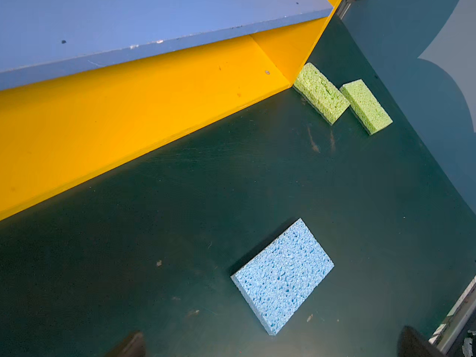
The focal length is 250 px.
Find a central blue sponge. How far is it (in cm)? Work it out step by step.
Pixel: (285, 271)
Opposite edges: (251, 307), (321, 247)
Span in the image = sqrt((321 - 251)^2 + (307 - 247)^2) = 92 px
Actual span: about 11.7 cm
Depth = focal length * actual span / span in the image = 250 * 11.7 / 92 = 31.8 cm
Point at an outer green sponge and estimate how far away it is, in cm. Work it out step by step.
Pixel: (372, 115)
Opposite edges: (348, 83), (381, 128)
Span in the image = sqrt((381 - 348)^2 + (128 - 83)^2) = 56 px
Actual span: about 11.2 cm
Depth = focal length * actual span / span in the image = 250 * 11.2 / 56 = 50.0 cm
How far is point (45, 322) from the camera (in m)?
0.212
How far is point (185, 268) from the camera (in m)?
0.273
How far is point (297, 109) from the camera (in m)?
0.451
